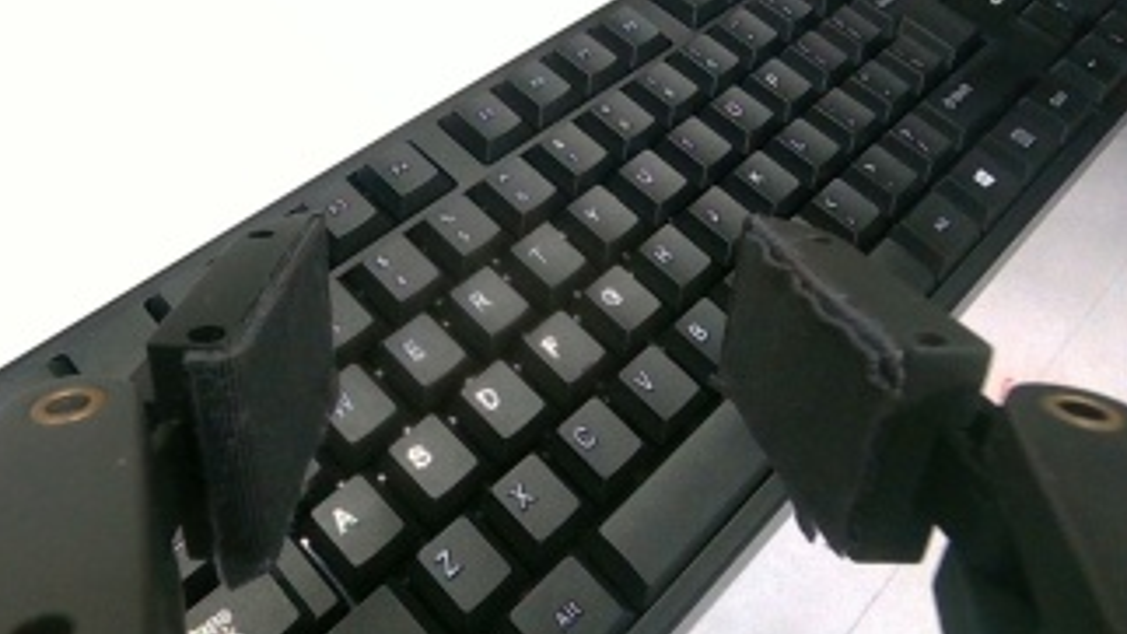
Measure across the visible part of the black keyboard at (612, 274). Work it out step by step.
True size ≈ 13.2 cm
Opposite edges: (491, 75), (766, 527)
Size in pixels = √((766 − 491)² + (527 − 75)²) = 529 px
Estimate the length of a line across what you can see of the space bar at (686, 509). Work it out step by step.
True size ≈ 1.6 cm
Opposite edges: (651, 475), (711, 534)
Size in pixels = √((711 − 651)² + (534 − 475)²) = 84 px
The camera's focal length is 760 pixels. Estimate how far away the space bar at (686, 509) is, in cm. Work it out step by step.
Depth = focal length × true size / size in pixels = 760 × 1.6 / 84 = 14.5 cm
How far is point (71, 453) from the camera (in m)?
0.069
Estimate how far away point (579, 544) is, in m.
0.149
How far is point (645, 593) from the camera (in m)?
0.142
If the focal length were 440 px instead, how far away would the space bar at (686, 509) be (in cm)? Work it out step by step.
Depth = focal length × true size / size in pixels = 440 × 1.6 / 84 = 8.4 cm
